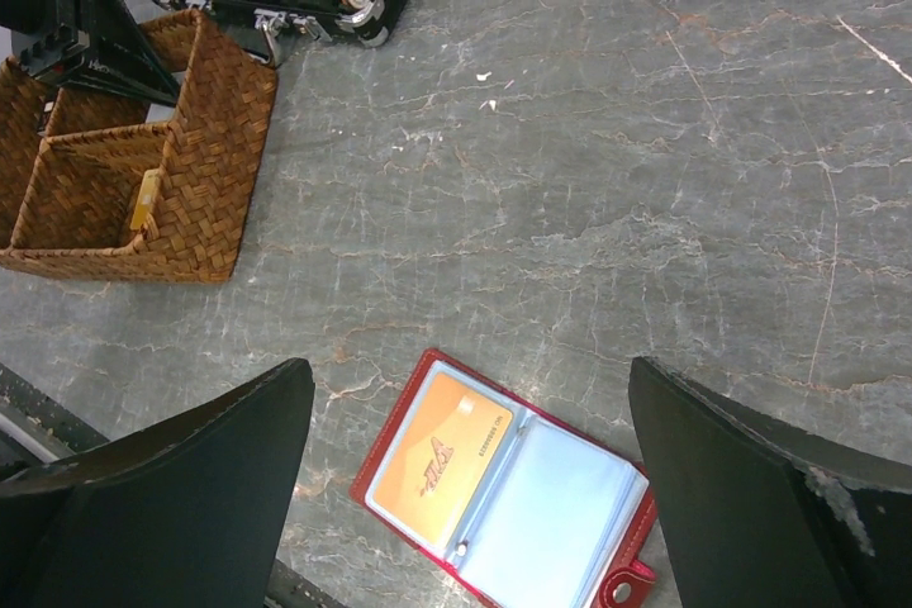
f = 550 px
Prompt: What would the coordinates of the yellow card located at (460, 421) be in the camera's reference frame (x right, y up, z backward), in millimetres?
Response: (-8, -66, -314)

